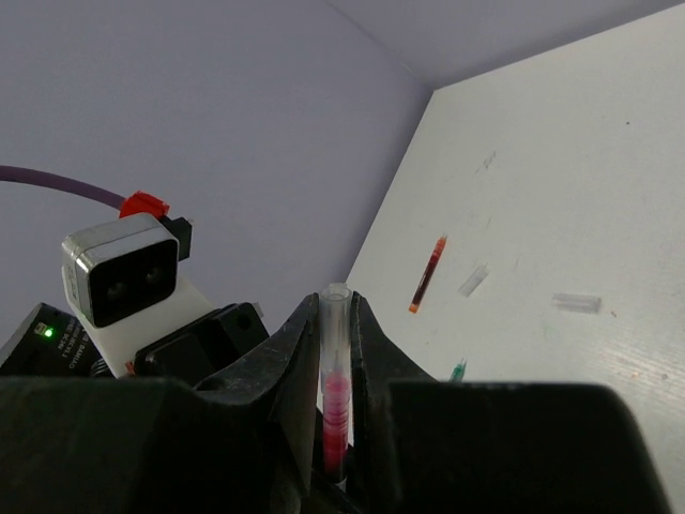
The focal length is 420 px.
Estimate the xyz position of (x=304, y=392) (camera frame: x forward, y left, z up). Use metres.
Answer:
(0.096, 0.011, -0.031)

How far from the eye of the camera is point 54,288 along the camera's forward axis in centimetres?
61.7

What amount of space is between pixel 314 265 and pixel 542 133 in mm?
440

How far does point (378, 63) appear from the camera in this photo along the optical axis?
793 millimetres

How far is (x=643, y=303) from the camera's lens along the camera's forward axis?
1.136 feet

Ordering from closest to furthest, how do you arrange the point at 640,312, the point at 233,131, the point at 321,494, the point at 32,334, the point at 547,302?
the point at 321,494 < the point at 32,334 < the point at 640,312 < the point at 547,302 < the point at 233,131

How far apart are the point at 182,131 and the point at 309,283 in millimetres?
337

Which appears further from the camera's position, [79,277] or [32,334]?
[32,334]

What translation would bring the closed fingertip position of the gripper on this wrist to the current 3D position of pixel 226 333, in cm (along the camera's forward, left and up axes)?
(5.5, 5.5, -2.0)

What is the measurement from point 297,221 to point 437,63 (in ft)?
1.256

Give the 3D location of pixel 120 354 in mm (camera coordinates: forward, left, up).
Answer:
(191, 105, -46)

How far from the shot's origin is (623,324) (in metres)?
0.352

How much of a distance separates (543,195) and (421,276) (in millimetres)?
202

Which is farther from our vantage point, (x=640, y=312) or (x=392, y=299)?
(x=392, y=299)

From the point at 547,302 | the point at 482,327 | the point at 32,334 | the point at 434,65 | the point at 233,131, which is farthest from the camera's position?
the point at 434,65

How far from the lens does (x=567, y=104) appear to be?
0.510m

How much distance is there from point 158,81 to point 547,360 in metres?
0.654

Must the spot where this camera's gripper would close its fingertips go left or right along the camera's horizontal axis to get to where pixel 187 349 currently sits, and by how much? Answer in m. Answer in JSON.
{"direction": "left", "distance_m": 0.069}

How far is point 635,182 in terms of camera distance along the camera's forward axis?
0.396 meters

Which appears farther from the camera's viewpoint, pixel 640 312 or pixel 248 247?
pixel 248 247

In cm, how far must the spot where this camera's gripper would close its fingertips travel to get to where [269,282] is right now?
62.2

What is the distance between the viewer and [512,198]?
0.524 m

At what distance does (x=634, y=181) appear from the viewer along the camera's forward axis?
1.301 feet

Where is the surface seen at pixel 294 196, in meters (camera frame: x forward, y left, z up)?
(0.755, 0.100, 0.105)

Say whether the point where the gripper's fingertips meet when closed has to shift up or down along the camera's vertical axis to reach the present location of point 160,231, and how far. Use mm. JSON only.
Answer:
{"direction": "up", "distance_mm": 29}

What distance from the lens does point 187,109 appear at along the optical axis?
66.4cm

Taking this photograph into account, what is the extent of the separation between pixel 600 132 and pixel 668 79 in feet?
0.233
